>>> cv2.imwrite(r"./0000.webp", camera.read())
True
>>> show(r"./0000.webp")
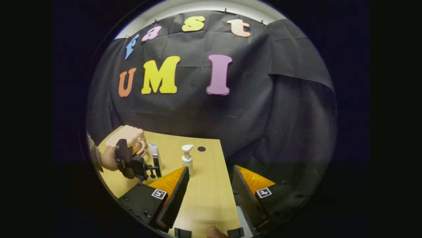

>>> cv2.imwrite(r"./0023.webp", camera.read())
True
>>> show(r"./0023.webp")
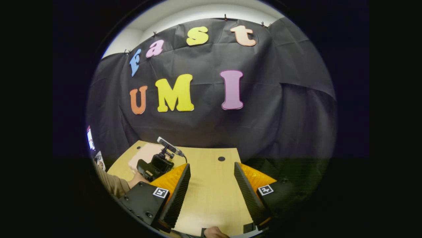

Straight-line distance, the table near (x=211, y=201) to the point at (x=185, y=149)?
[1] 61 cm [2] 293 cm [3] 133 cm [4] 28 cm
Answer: 1
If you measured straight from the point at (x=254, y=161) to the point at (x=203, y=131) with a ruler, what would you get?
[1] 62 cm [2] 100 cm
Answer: 1
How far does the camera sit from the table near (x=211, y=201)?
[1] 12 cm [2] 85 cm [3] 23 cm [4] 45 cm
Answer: 4
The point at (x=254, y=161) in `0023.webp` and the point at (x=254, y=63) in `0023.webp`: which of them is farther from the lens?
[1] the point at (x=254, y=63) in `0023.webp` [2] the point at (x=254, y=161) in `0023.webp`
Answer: 2
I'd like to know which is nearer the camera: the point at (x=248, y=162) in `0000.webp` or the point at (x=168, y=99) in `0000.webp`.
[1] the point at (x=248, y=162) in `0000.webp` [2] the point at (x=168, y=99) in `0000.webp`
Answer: 2
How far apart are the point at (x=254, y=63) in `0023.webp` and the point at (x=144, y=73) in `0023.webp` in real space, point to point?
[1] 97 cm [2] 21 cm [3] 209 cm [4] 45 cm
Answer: 1
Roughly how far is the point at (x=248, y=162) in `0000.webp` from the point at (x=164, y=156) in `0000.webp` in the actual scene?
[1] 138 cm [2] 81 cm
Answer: 2
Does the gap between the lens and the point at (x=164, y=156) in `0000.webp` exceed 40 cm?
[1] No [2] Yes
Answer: 2
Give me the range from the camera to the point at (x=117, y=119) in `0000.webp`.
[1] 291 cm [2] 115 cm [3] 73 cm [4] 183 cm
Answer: 3
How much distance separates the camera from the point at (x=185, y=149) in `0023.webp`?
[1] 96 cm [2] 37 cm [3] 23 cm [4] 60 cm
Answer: 1
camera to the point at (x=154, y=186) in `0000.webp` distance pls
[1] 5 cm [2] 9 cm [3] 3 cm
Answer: 2
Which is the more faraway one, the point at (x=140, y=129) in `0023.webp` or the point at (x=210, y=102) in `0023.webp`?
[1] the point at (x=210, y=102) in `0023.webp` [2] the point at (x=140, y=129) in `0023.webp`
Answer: 2
